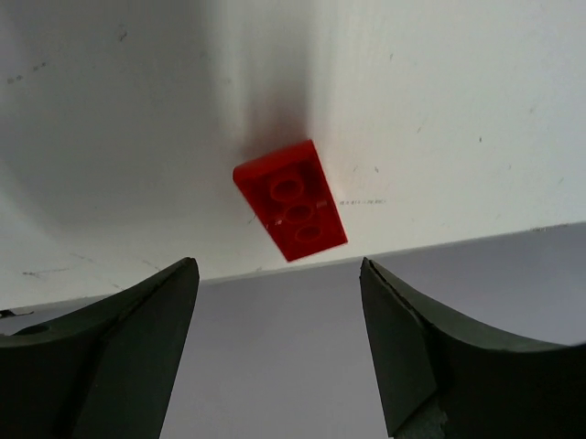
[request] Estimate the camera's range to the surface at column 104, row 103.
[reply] 12.1 cm.
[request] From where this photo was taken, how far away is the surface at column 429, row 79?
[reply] 13.7 cm.
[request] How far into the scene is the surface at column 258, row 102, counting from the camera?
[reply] 13.2 cm.
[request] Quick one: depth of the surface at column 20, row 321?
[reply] 23.5 cm.
